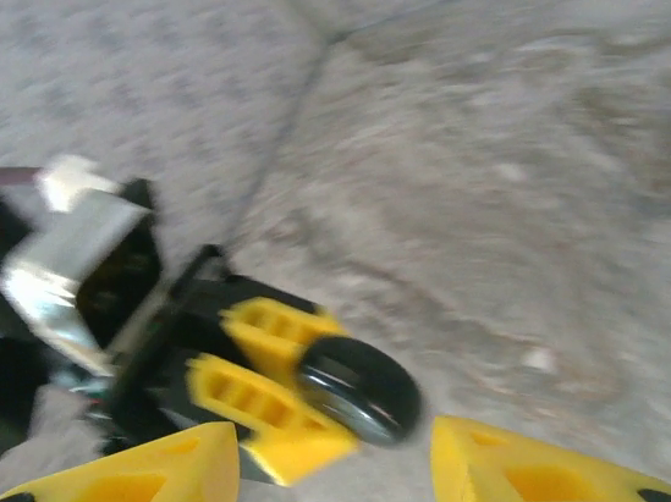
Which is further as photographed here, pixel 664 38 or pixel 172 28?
pixel 172 28

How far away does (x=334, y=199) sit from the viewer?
611 mm

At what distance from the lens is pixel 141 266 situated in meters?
0.177

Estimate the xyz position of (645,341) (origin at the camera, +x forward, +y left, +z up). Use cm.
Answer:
(30.3, -19.8, -5.8)

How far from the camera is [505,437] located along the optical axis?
8.0 cm

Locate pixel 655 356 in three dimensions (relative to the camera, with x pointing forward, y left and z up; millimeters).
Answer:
(296, -200, -66)

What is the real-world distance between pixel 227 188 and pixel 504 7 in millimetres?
476

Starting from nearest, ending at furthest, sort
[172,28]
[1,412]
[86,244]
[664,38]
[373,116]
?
1. [86,244]
2. [1,412]
3. [664,38]
4. [373,116]
5. [172,28]

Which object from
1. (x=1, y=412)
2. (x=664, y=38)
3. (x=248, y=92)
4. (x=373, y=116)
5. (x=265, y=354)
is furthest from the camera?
(x=248, y=92)

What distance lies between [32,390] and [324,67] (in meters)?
0.691

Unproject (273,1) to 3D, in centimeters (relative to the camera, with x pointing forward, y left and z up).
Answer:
(79.1, 10.3, 41.2)

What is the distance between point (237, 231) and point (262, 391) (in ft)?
2.003

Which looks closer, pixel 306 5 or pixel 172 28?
pixel 172 28

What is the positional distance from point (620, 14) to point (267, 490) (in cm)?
55.8

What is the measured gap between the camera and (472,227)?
44.0cm

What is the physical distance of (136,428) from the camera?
176 mm

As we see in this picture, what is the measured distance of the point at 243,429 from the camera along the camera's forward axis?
16.2 cm

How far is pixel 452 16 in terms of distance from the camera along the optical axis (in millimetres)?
613

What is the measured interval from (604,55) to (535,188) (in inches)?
5.38

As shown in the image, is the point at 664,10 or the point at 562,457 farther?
the point at 664,10

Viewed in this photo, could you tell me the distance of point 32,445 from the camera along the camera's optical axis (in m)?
0.659

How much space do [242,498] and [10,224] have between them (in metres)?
0.387

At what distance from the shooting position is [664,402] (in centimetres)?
28.2
